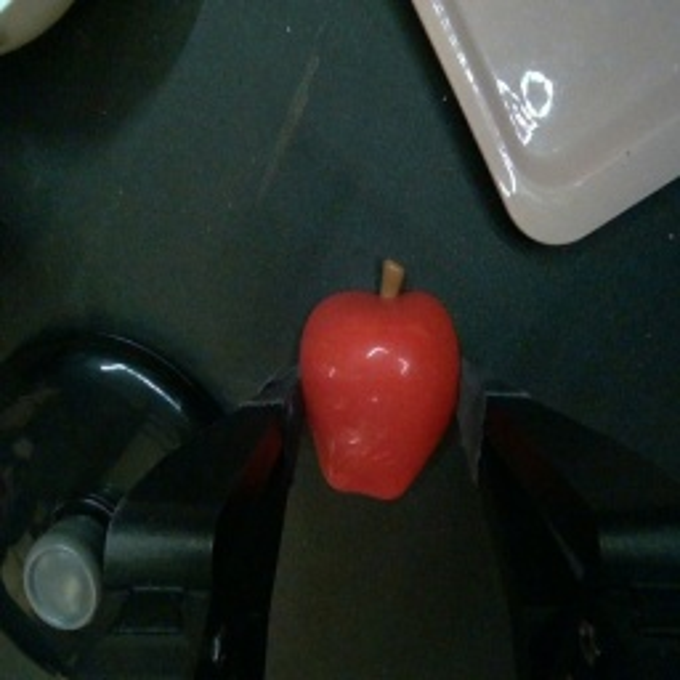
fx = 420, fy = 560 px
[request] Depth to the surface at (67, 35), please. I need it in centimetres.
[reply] 13.3 centimetres
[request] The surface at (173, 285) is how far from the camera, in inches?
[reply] 5.7 inches
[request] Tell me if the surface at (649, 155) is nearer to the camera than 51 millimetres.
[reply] nope
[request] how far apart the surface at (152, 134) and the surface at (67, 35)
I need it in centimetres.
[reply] 3.5 centimetres
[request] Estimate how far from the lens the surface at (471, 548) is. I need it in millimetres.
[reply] 155 millimetres
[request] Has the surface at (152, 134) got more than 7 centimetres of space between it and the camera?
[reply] yep
